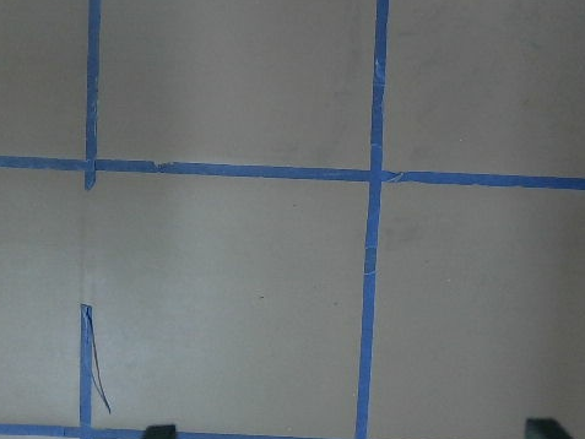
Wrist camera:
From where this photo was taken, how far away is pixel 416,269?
492 millimeters.
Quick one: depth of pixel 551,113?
480 millimeters.
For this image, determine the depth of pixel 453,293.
492 millimeters.
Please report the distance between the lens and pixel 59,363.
508 millimeters.
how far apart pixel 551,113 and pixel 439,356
229 millimeters.
